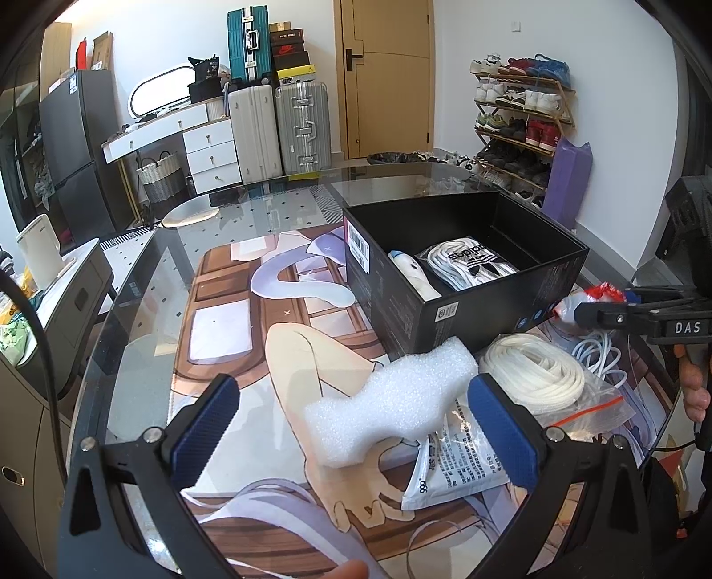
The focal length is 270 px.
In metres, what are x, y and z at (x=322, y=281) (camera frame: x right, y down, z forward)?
(-0.027, -0.012, 0.226)

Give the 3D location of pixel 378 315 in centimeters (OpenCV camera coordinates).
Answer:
(1.5, 1.2, 16.4)

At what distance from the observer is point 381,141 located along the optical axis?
6.479 ft

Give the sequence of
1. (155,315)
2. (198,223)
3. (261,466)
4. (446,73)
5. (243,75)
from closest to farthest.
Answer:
(261,466) < (155,315) < (198,223) < (243,75) < (446,73)

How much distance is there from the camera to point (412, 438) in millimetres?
108

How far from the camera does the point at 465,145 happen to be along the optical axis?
172.7 centimetres

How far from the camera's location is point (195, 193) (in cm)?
146.9

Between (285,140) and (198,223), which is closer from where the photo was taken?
(198,223)

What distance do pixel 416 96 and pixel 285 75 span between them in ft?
3.702

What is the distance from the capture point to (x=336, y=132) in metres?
1.827

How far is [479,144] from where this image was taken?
158.8cm

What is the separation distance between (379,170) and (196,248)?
15.28 inches

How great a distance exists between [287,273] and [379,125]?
84.17 inches

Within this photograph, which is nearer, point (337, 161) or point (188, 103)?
point (188, 103)

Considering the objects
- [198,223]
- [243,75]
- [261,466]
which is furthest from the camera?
[243,75]

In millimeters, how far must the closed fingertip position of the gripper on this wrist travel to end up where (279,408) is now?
52

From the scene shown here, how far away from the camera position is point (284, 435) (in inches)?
5.09

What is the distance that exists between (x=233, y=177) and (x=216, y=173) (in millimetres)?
115

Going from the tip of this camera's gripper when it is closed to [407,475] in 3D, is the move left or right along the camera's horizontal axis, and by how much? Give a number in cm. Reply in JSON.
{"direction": "right", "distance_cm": 2.6}

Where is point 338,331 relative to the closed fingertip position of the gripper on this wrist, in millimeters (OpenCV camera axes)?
(-10, -11, 54)

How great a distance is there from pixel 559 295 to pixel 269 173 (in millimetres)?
1674

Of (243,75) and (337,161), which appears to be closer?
(243,75)

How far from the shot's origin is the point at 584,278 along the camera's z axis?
0.726ft

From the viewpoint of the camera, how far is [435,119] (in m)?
1.906

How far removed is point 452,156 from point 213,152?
1.579 m

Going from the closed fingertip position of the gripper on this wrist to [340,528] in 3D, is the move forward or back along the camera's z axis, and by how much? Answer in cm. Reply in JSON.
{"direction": "back", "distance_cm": 3.9}

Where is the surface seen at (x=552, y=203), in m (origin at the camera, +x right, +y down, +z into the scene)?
(0.942, -0.443, 0.998)
